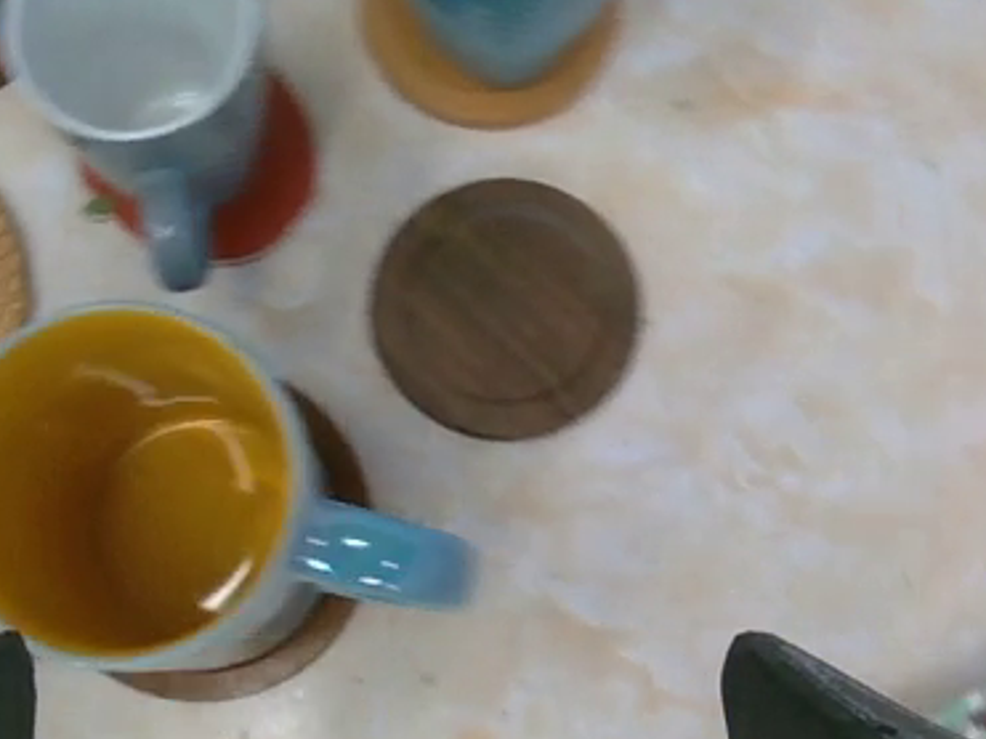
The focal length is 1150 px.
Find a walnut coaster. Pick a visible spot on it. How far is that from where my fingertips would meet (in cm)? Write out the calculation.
Where the fingertips would meet: at (379, 653), depth: about 14.9 cm
Walnut coaster: at (506, 307), depth: about 38.4 cm
Ahead = object depth - fingertip depth = 38.4 - 14.9 = 23.5 cm
Right of the fingertips: about 3.6 cm
Down from the fingertips: about -8.3 cm
Distance = sqrt(ahead^2 + right^2 + down^2) = sqrt(23.5^2 + 3.6^2 + (-8.3)^2) = 25.2 cm
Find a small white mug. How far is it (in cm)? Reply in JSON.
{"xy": [134, 30], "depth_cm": 33.6}
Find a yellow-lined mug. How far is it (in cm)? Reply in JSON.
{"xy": [112, 482], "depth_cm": 36.9}
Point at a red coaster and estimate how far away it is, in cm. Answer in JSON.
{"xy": [272, 182], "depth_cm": 39.4}
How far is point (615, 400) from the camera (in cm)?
38.4
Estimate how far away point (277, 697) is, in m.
0.37
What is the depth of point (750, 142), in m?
0.40
